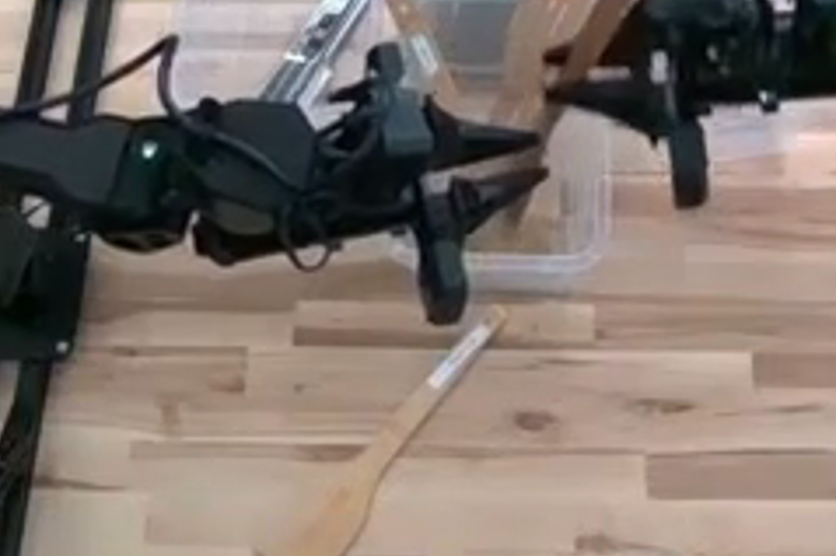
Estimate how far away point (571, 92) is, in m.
0.704
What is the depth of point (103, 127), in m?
0.657
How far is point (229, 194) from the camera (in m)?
0.578
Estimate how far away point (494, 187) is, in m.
0.691
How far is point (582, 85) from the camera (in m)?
0.696
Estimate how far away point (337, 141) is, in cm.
67.1
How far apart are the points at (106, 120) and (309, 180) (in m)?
0.125
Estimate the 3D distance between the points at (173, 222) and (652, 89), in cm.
28.7
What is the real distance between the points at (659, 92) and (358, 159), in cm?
18.6
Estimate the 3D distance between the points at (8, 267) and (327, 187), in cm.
39.9
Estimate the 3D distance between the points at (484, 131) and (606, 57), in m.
0.093
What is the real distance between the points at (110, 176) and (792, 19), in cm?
41.5
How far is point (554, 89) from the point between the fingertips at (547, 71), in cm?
1.5
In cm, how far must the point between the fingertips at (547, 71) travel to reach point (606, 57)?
4.0
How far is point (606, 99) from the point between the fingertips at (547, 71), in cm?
4.4
